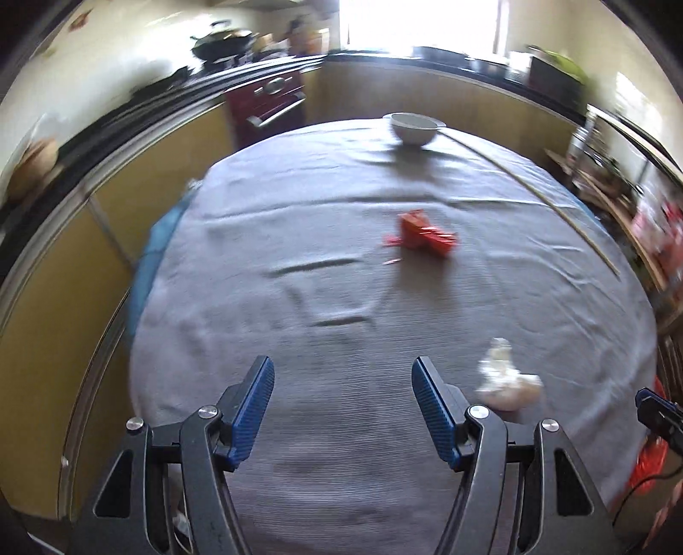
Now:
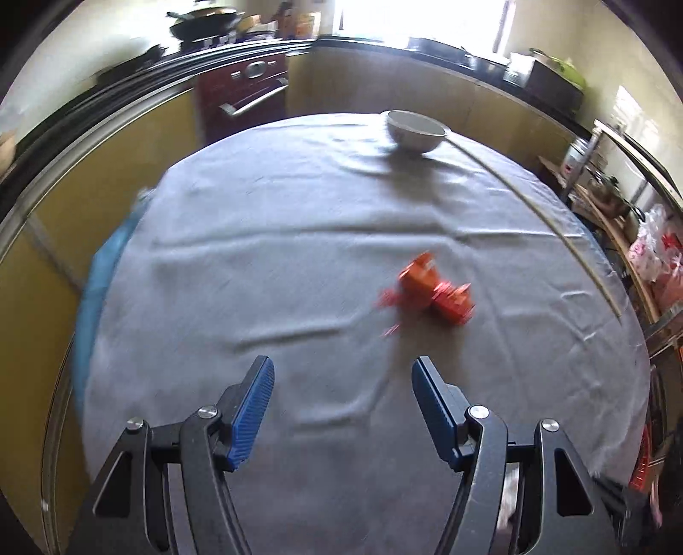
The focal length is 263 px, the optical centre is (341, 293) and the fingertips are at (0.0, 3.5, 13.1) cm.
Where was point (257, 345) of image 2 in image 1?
[289, 271]
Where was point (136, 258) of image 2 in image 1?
[191, 226]
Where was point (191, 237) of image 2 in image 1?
[235, 210]
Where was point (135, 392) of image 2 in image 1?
[190, 311]
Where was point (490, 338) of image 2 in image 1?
[477, 270]
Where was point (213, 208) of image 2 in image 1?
[251, 191]
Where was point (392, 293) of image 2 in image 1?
[394, 238]
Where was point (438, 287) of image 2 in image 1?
[428, 229]
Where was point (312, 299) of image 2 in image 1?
[332, 242]
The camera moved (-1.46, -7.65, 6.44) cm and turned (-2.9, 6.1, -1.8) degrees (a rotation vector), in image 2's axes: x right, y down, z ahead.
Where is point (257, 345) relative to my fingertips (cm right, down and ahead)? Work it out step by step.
In image 1: (289, 271)
Lens distortion: small
With the camera's turn undone = (289, 271) rotated by (2.9, -6.1, 1.8) degrees = (260, 255)
Shift in y = 255 - 345 = -90 px
Pixels from centre = 255 - 293 = -38 px
Depth = (focal length * move down - pixels from centre * move ahead) / shift = (263 * (-7.65) - (-38) * 6.44) / (-90) = (-2011.95 - (-244.72)) / (-90) = -1767.23 / (-90) = 19.6 cm
Right of the camera ~ -6.6 cm
Down from the camera ~ 4.1 cm
Offset = (right, down, depth) - fingertips = (-6.6, 4.1, 19.6) - (0.0, 3.5, 13.1) = (-6.6, 0.6, 6.5) cm
Between the fingers? no
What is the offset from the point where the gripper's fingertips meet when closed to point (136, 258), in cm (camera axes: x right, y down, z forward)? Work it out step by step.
In image 1: (191, 226)
Lens distortion: too large to triangulate
Estimated depth ~ 21.9 cm
Right of the camera ~ -22.1 cm
Down from the camera ~ -3.8 cm
Offset = (right, down, depth) - fingertips = (-22.1, -3.8, 21.9) - (0.0, 3.5, 13.1) = (-22.1, -7.3, 8.8) cm
Between the fingers? no
